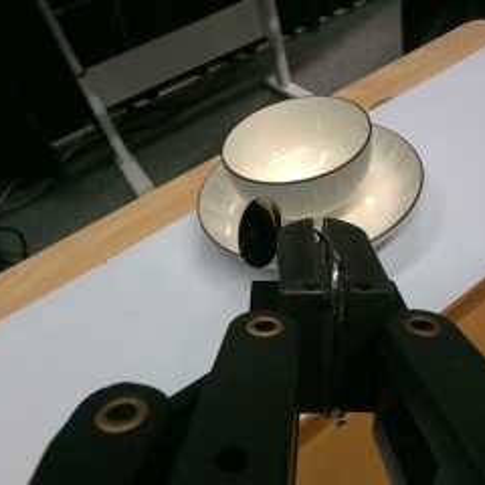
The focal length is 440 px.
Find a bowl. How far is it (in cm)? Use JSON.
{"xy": [296, 152], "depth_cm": 37.5}
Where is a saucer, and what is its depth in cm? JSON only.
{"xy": [378, 207], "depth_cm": 35.1}
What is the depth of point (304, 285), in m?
0.09
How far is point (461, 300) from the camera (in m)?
0.27
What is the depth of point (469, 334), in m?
0.26
